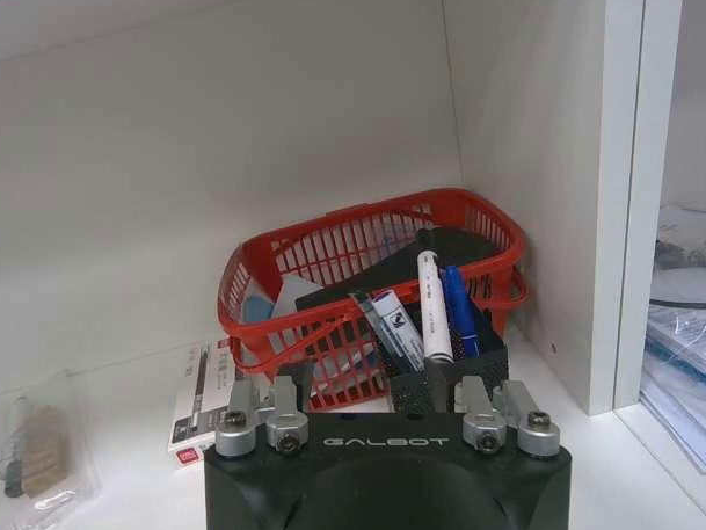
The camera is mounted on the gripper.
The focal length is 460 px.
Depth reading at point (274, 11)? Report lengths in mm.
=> 396
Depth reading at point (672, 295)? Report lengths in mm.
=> 343
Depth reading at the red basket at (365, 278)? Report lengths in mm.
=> 457
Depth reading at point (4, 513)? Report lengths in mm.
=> 367
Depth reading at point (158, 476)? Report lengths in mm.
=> 372
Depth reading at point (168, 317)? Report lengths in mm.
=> 517
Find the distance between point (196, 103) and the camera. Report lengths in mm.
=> 421
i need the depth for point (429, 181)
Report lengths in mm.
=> 488
